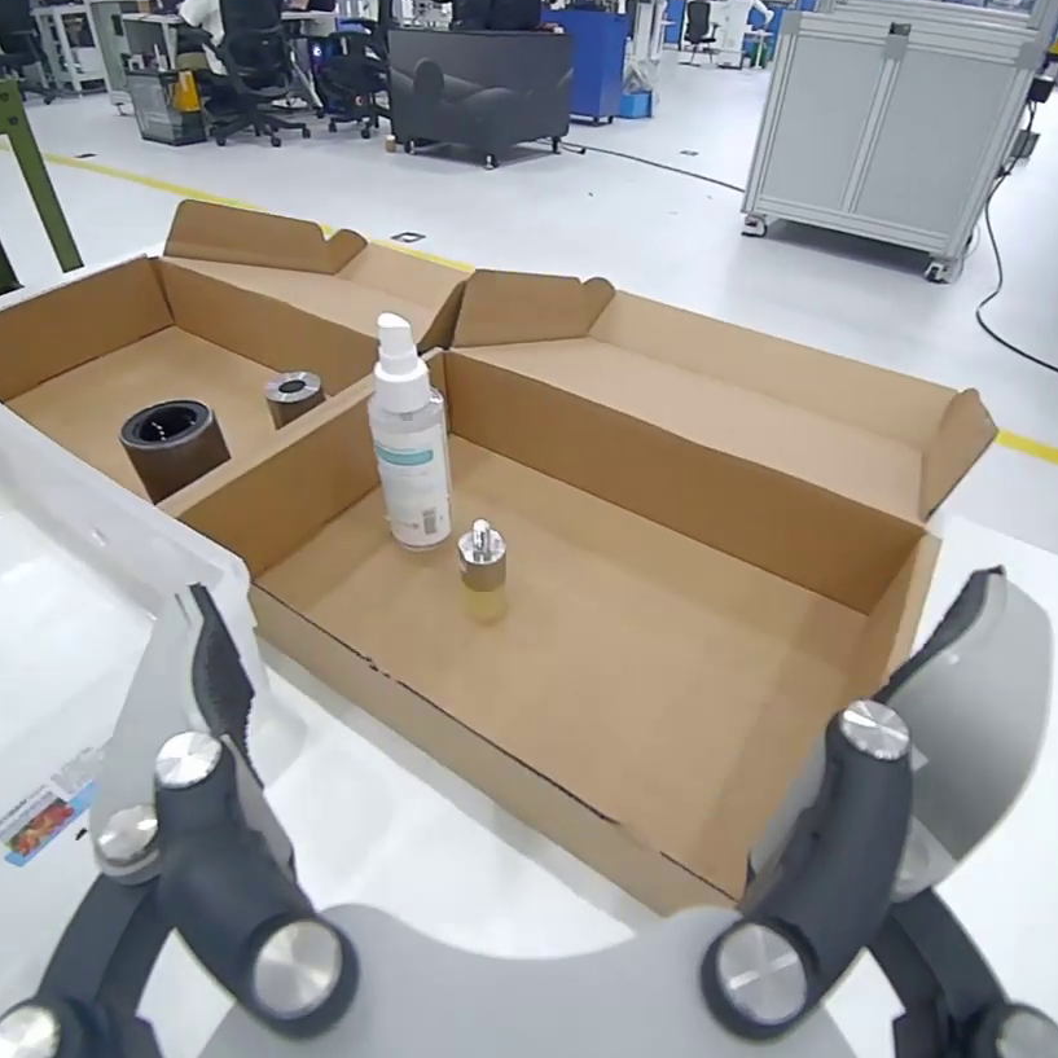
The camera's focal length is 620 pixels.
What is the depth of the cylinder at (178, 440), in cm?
32.9
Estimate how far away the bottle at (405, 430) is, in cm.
31.8
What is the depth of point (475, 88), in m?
3.326
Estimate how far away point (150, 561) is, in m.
0.295
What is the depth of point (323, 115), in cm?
443.4
